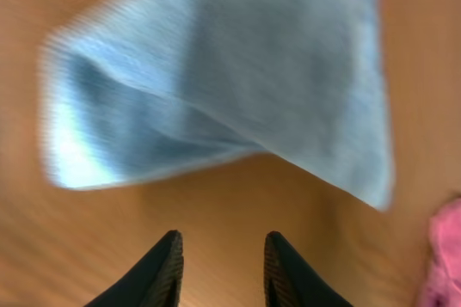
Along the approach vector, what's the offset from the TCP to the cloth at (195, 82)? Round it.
7 cm
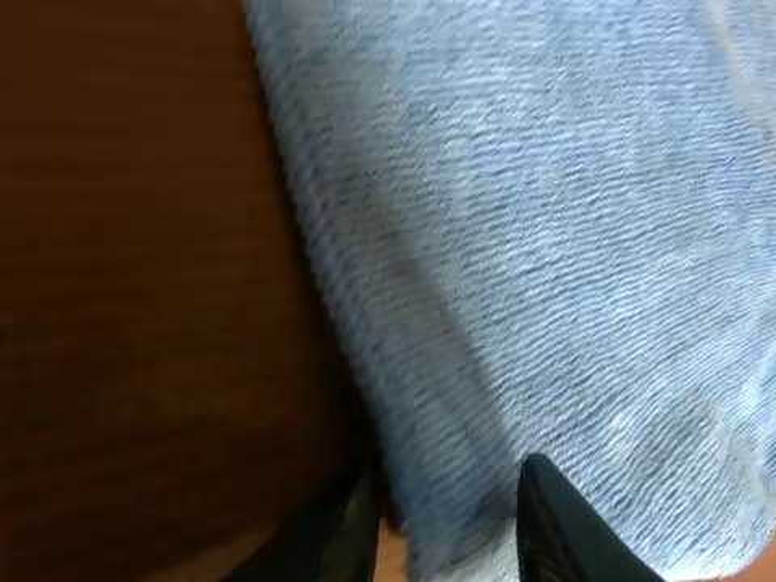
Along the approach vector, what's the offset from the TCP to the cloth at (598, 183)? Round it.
5 cm
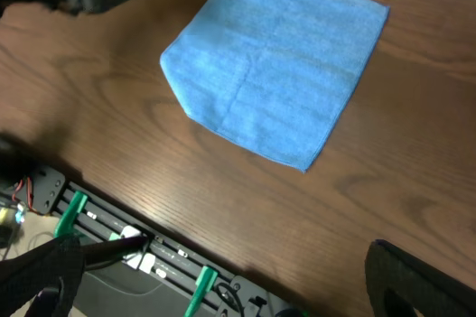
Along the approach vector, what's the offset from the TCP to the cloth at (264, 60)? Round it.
42 cm
